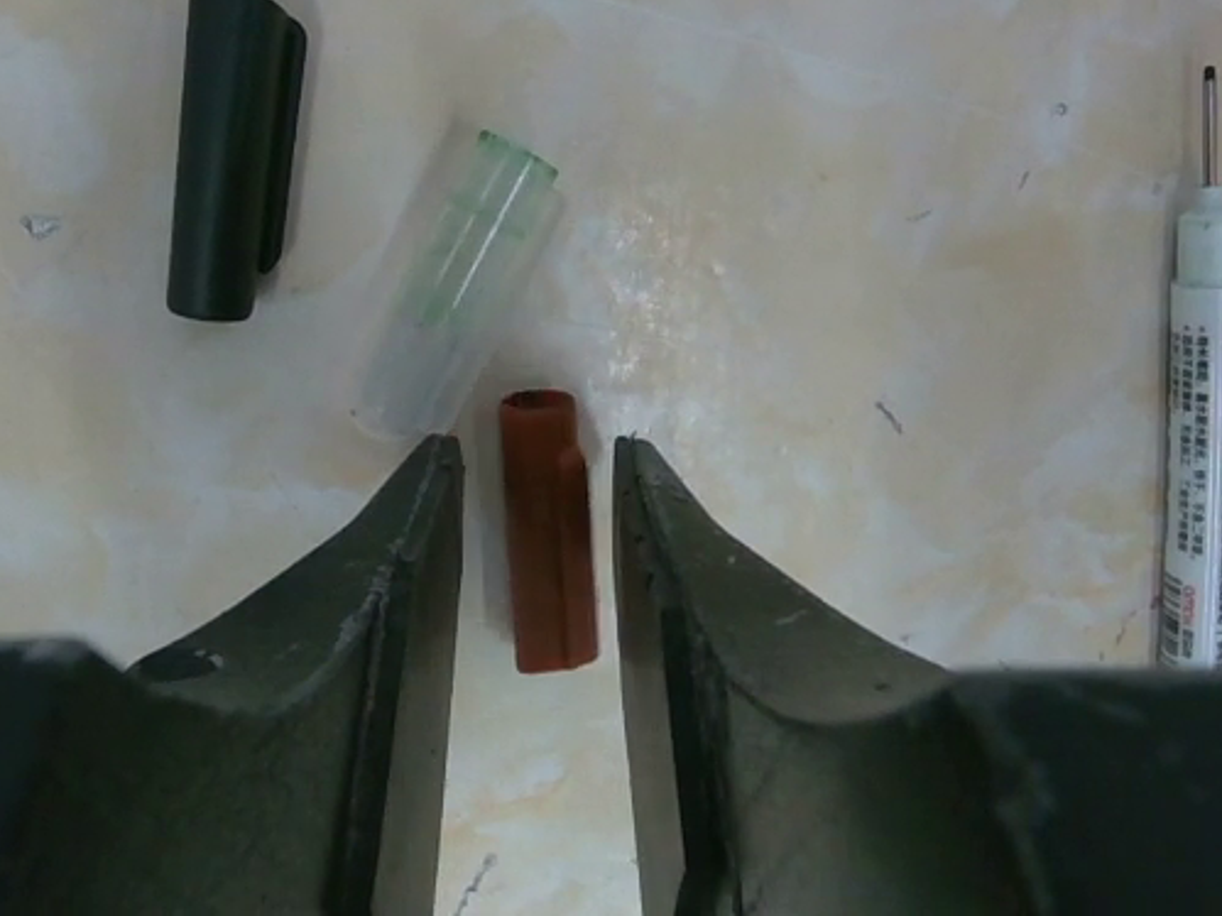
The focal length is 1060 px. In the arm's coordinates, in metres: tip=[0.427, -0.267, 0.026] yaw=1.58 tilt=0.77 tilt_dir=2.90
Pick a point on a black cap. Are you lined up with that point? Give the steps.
Black cap: pixel (241, 77)
Going straight down, the gripper lands at: (535, 463)
Gap right in the picture ~ -0.039 m
Gap up in the picture ~ 0.051 m
Picture right, in the arm's axes = (cos(yaw), sin(yaw)) = (cos(1.58), sin(1.58)) = (-0.009, 1.000)
Picture up, in the arm's axes = (-sin(yaw), cos(yaw)) = (-1.000, -0.009)
Move = gap right * picture right + gap up * picture up = -0.039 * (-0.009, 1.000) + 0.051 * (-1.000, -0.009) = (-0.051, -0.039) m
Goal = tip + move = (0.427, -0.267) + (-0.051, -0.039) = (0.376, -0.306) m
Distance to move = sqrt((-0.051)**2 + (-0.039)**2) = 0.064 m
Lined up (within 0.02 m)? 0.064 >= 0.02, so no
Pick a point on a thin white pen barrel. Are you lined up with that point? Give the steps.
Thin white pen barrel: pixel (1208, 309)
Going straight down, the gripper lands at: (535, 463)
Gap right in the picture ~ 0.113 m
Gap up in the picture ~ 0.019 m
Picture right, in the arm's axes = (cos(yaw), sin(yaw)) = (cos(1.58), sin(1.58)) = (-0.009, 1.000)
Picture up, in the arm's axes = (-sin(yaw), cos(yaw)) = (-1.000, -0.009)
Move = gap right * picture right + gap up * picture up = 0.113 * (-0.009, 1.000) + 0.019 * (-1.000, -0.009) = (-0.020, 0.113) m
Goal = tip + move = (0.427, -0.267) + (-0.020, 0.113) = (0.407, -0.154) m
Distance to move = sqrt((-0.020)**2 + 0.113**2) = 0.115 m
Lined up (within 0.02 m)? 0.115 >= 0.02, so no
